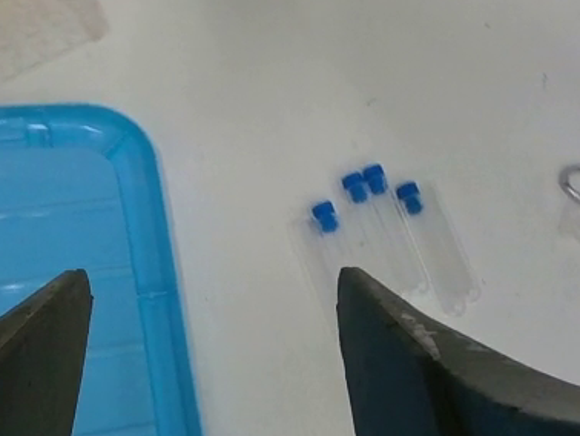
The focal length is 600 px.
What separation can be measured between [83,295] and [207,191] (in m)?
0.226

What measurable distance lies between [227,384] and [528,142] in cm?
26.3

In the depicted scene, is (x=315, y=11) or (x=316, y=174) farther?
(x=315, y=11)

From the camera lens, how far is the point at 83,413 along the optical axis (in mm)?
286

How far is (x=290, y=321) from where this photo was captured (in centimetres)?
33.7

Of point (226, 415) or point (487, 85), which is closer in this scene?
point (226, 415)

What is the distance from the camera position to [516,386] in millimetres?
83

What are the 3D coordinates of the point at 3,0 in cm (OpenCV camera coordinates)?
(-19.5, -14.8, 38.4)

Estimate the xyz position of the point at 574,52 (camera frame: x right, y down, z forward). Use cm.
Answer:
(21.2, -12.4, 47.0)

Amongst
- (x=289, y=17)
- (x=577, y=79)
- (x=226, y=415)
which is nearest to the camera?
(x=226, y=415)

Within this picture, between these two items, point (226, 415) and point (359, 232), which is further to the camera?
point (359, 232)

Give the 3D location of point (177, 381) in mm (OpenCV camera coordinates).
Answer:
(-59, 85, 307)

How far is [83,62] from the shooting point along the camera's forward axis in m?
0.377

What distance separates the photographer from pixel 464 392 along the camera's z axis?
79 mm

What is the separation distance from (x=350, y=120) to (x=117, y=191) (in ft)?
0.527

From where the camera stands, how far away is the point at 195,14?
0.413 metres

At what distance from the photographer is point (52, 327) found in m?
0.110

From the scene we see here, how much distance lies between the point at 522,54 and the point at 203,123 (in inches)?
9.74

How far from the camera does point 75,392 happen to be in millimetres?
129

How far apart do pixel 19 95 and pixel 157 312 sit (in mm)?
166

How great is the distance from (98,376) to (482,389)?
0.253 metres

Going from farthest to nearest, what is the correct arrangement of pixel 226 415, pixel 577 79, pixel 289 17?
pixel 577 79, pixel 289 17, pixel 226 415

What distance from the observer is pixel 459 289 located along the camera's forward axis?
366 mm
